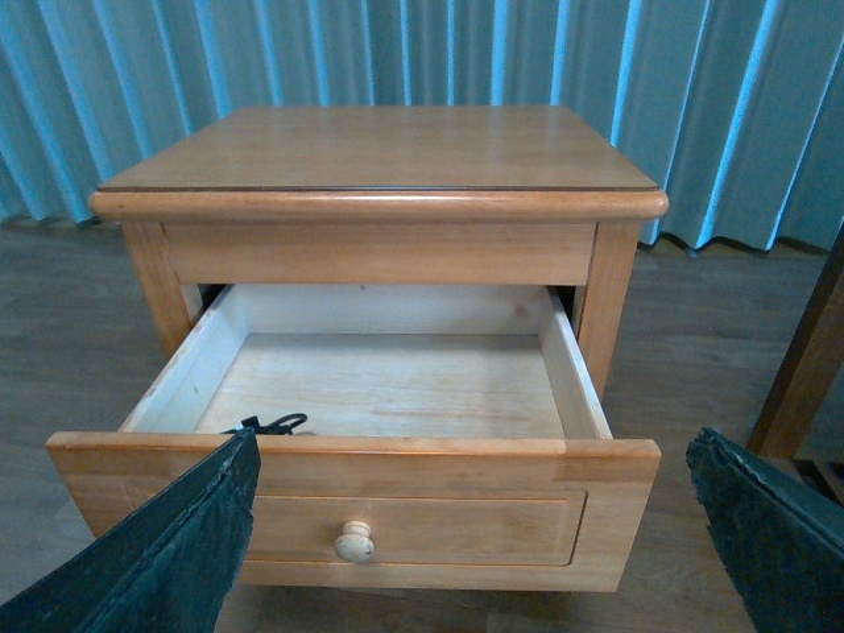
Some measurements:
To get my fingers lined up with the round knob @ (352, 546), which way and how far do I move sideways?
left: 0.05 m

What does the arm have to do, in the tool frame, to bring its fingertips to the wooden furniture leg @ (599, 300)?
right: 0.15 m, down: 0.15 m, forward: 0.35 m

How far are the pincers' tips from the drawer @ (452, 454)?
0.21 m

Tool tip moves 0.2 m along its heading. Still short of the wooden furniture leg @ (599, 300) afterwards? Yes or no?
yes

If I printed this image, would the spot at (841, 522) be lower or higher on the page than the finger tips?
lower

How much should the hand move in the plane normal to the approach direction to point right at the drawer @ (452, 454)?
right: 0.01 m, down: 0.15 m

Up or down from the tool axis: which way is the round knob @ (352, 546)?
down

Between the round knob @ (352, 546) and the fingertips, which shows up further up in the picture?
the fingertips

